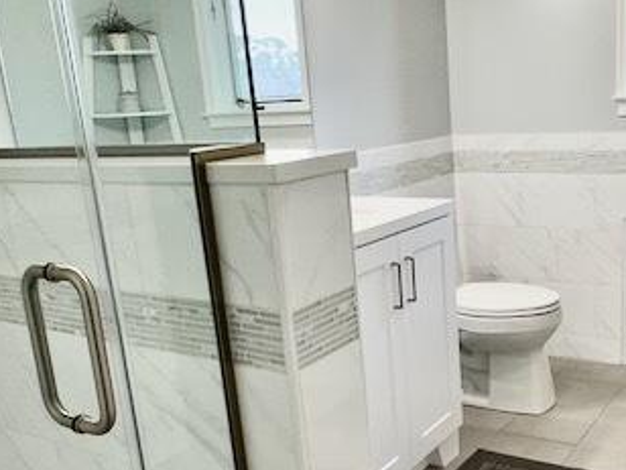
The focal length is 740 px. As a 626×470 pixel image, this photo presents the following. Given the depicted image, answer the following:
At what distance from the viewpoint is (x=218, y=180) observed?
118 centimetres

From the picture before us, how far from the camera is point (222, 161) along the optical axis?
47.4 inches

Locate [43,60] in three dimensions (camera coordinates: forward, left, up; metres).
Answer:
(1.71, 0.55, 0.36)

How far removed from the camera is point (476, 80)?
3.24 meters

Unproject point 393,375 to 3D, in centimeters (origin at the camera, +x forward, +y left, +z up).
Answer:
(206, -23, -40)

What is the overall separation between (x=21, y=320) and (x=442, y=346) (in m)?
1.17

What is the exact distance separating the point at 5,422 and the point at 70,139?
0.67 meters

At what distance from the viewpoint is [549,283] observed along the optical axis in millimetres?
3209

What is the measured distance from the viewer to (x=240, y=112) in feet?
4.46

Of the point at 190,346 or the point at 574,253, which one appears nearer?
the point at 190,346

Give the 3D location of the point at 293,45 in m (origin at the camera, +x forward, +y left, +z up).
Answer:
(2.52, 0.05, 0.61)

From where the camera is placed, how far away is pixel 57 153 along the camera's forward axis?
5.24 feet

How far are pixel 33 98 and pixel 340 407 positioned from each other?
3.22ft

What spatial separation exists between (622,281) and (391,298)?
1.47 m

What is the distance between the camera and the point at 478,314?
2.55 metres

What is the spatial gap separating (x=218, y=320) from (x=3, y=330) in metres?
0.69

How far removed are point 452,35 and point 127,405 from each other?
2428mm

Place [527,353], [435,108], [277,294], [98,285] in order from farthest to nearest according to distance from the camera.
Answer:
[435,108] → [527,353] → [98,285] → [277,294]

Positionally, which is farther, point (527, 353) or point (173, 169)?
point (527, 353)

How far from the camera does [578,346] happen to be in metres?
3.17

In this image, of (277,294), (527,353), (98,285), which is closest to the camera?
(277,294)

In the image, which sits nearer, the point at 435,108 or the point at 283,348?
the point at 283,348

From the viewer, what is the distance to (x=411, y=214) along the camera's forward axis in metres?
2.08
